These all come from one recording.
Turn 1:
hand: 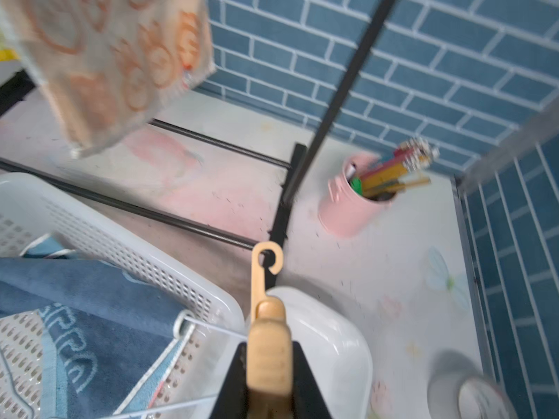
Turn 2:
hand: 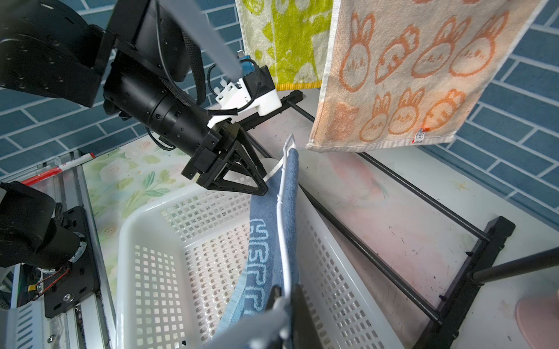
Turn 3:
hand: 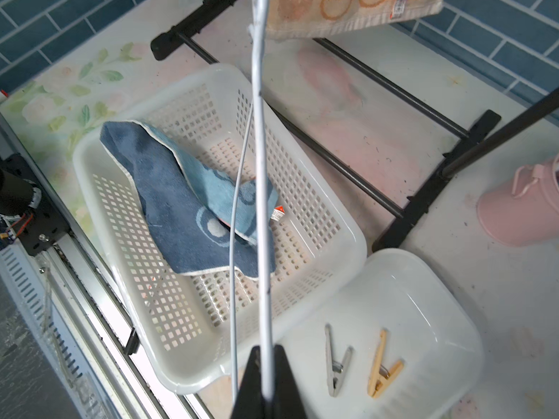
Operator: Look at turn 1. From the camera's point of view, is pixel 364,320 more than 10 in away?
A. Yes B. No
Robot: A
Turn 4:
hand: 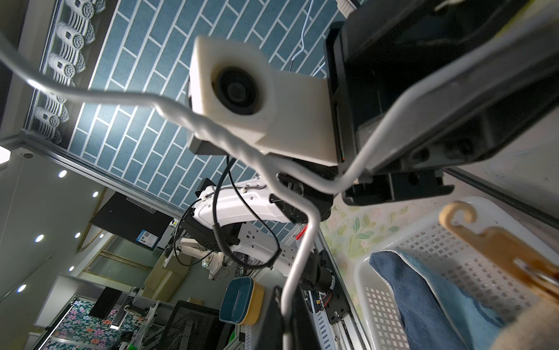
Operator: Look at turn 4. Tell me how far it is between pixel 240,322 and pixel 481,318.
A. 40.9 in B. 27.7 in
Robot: B
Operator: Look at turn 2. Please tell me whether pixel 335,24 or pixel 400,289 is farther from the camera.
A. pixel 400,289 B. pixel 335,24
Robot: A
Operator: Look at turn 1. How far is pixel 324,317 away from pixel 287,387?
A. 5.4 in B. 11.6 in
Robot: B
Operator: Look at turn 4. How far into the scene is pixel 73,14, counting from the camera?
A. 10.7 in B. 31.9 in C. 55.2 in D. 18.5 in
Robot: D
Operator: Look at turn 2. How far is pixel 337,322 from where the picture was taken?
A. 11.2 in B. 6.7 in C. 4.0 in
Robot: A
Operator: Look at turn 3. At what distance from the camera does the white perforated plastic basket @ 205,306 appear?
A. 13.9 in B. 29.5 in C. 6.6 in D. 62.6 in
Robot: A
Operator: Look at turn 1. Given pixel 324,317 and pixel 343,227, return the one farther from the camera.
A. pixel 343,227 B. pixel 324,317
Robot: A
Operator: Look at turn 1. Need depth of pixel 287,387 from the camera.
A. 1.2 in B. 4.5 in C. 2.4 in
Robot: C
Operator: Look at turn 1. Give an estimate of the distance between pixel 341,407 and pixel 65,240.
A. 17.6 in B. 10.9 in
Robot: A
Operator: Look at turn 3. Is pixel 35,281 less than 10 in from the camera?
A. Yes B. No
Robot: B
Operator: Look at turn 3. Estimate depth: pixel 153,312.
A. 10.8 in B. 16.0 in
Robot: A
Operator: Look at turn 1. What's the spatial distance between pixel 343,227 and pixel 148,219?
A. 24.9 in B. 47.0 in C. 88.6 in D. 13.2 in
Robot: D
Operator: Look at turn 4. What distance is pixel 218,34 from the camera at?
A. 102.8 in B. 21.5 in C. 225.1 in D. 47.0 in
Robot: B
